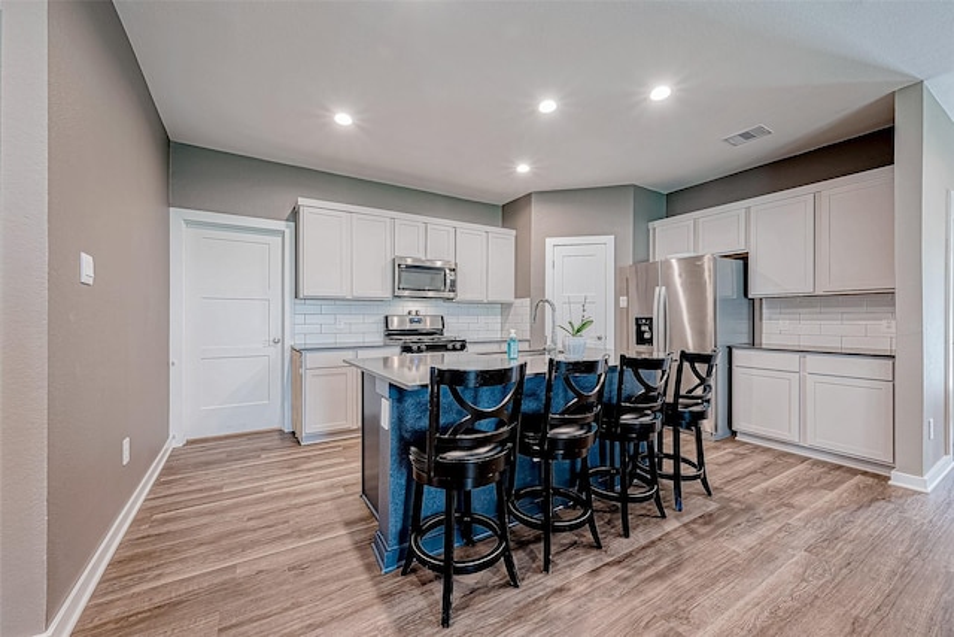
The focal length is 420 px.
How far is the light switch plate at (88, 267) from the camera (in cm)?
181.8
